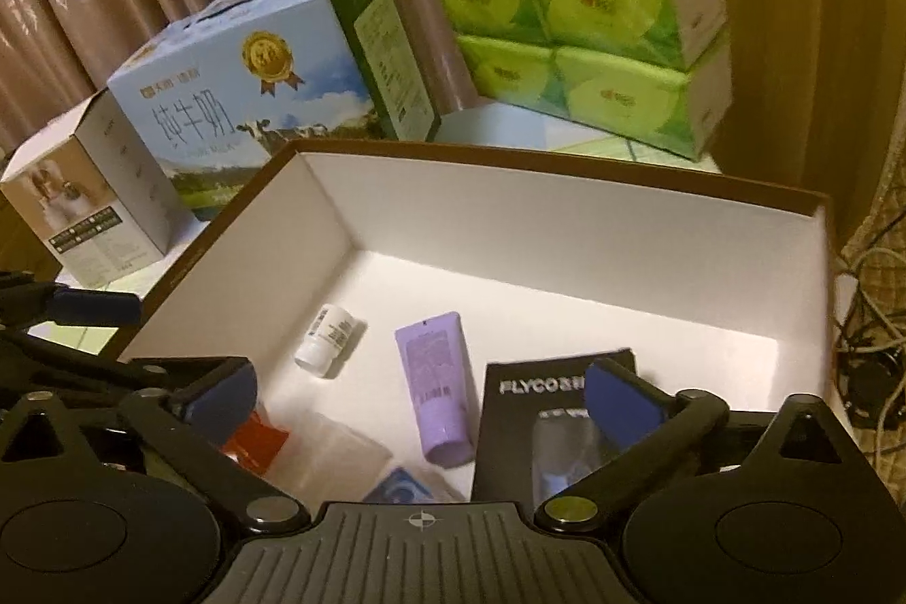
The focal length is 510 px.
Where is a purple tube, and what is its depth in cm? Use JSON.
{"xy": [431, 345], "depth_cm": 32.3}
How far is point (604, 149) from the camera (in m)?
0.420
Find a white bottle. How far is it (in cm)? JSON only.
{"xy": [333, 327], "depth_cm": 34.4}
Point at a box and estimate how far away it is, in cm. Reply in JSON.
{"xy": [311, 54], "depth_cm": 36.5}
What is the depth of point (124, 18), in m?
1.190
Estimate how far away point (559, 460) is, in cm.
21.1
